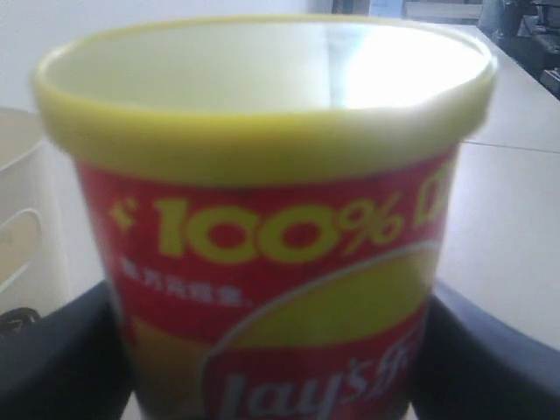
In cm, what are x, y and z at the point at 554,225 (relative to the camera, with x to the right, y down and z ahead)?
(25.5, 3.2, 40.2)

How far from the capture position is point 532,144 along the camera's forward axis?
580 millimetres

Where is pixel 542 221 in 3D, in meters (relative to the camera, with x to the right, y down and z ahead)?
(0.247, 0.029, 0.407)

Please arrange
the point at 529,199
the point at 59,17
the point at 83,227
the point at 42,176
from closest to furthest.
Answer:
the point at 42,176 < the point at 83,227 < the point at 529,199 < the point at 59,17

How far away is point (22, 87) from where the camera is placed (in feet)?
1.58

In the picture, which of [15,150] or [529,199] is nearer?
[15,150]

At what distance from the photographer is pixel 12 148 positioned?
215 mm

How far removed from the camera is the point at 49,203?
201mm

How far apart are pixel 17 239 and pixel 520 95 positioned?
2.774 ft

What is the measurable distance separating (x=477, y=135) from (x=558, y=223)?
236 mm

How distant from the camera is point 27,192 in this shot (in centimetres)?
18.1

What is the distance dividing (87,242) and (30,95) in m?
0.22

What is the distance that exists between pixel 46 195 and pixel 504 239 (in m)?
0.36

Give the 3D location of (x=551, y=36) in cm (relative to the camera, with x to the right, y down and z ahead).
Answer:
(80.0, -45.2, 127.2)

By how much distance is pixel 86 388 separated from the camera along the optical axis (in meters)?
0.08

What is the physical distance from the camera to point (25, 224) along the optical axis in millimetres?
182

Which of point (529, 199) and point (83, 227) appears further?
point (529, 199)

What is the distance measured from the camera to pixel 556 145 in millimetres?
576

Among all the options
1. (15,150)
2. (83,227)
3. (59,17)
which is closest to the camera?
(15,150)

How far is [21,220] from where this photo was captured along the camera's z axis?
17.9 centimetres

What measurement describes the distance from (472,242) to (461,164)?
0.563 ft

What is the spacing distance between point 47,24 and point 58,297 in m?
0.40

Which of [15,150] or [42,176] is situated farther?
[15,150]
